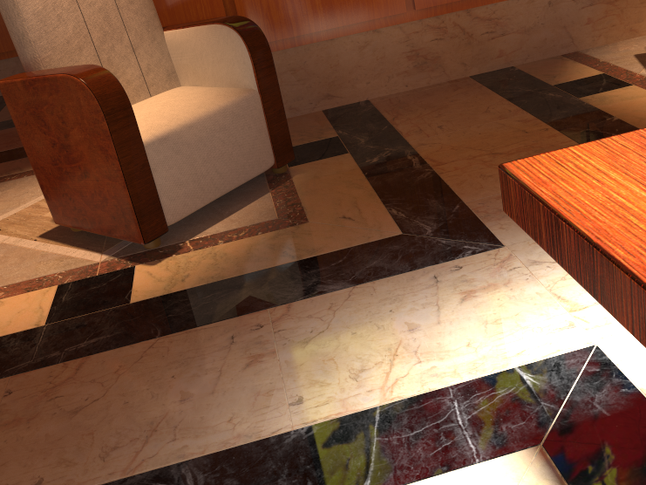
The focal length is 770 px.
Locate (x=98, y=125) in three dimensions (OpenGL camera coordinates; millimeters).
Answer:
(-666, 349, -2302)

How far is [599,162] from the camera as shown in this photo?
114 cm

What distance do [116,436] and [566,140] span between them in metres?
1.79

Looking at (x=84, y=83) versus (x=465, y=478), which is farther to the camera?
(x=84, y=83)

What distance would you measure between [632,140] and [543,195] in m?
0.23

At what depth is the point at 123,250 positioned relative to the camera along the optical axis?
2.56 metres

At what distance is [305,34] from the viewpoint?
3.42m

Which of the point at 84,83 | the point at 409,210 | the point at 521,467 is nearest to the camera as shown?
the point at 521,467

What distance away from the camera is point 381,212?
2430 millimetres

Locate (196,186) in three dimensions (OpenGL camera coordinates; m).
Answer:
(-0.42, 0.19, -2.56)

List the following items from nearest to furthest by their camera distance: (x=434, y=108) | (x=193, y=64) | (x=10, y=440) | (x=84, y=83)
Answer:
(x=10, y=440) < (x=84, y=83) < (x=193, y=64) < (x=434, y=108)

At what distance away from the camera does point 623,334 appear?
1.64 m

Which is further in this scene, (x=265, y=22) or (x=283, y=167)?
(x=265, y=22)

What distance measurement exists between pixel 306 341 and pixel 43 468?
2.02 feet

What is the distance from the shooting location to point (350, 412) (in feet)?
5.23

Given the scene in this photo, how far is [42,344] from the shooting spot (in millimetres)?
2099

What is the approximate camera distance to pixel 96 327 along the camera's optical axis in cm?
213

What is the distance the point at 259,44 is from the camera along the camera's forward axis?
2.70 m

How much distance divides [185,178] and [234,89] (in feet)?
1.38

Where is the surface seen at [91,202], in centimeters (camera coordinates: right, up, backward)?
(-75, 13, -254)

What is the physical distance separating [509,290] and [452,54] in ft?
6.52

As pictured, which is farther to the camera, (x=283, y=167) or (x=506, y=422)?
(x=283, y=167)

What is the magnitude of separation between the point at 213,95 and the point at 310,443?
1490mm
